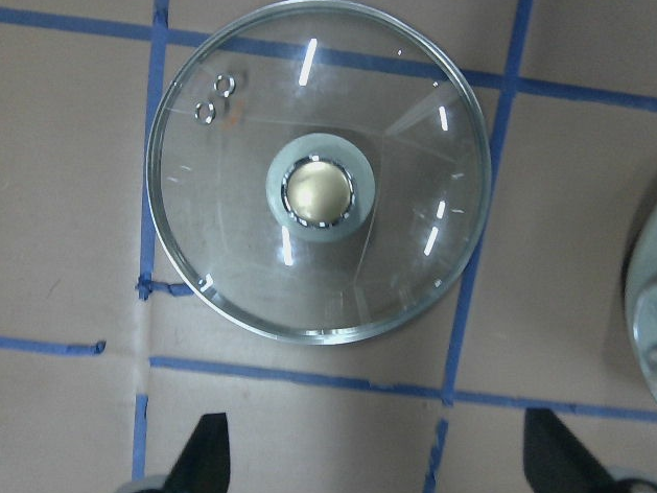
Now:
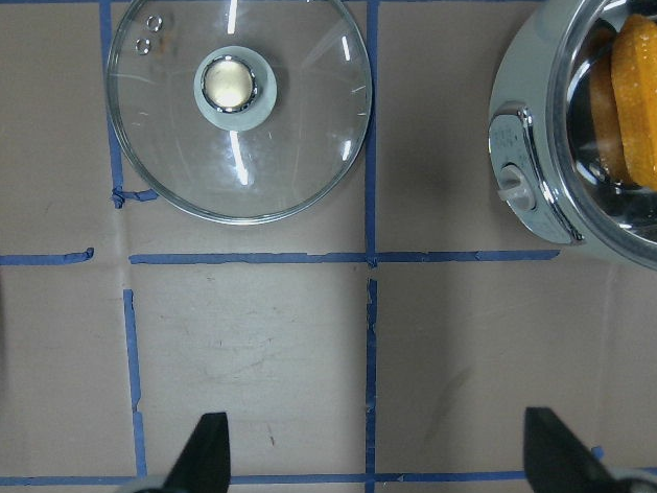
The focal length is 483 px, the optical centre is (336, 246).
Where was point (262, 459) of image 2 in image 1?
out of view
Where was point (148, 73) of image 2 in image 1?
[204, 140]
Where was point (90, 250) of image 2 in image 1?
[101, 343]
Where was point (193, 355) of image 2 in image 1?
hidden
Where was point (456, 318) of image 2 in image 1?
hidden
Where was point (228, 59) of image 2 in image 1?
[324, 161]
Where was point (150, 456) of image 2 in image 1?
out of view
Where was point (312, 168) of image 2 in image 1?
[394, 284]
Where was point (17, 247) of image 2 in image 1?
[9, 328]
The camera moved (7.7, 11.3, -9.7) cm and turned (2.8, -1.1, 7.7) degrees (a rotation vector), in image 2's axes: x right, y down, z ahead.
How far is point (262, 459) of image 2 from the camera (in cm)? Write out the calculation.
In image 1: out of view, so can't triangulate
Depth: about 50.7 cm
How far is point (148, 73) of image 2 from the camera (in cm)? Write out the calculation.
In image 1: (204, 140)
Lens distortion: small
With the camera's turn undone = (204, 140) rotated by (-2.8, 1.1, -7.7) degrees = (204, 183)
Shift in y = 183 - 73 = 110 px
Pixels from centre = 183 - 246 = -63 px
Depth = (focal length * move down - pixels from centre * move ahead) / shift = (483 * 11.3 - (-63) * (-9.7)) / 110 = (5457.9 - 611.1) / 110 = 4846.8 / 110 = 44.1 cm
